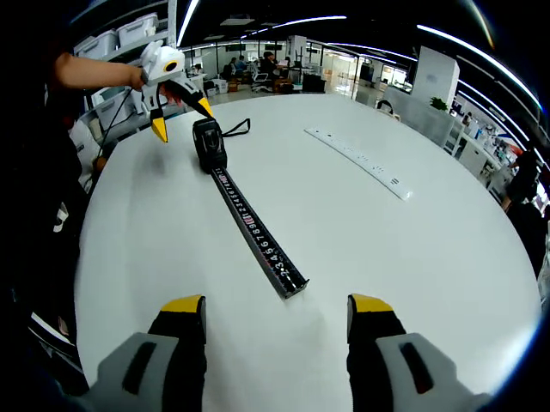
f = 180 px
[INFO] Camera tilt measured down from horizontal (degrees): 46°
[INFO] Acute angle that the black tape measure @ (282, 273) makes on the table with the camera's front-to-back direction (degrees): 33°
